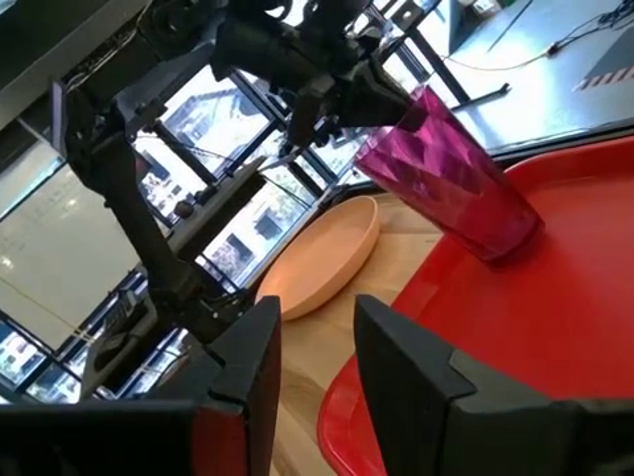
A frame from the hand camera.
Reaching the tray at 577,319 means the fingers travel 0.194 metres to the right, 0.100 metres down and 0.159 metres forward.
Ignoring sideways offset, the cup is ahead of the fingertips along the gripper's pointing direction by 0.240 metres.
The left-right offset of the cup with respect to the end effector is 0.106 metres to the right.
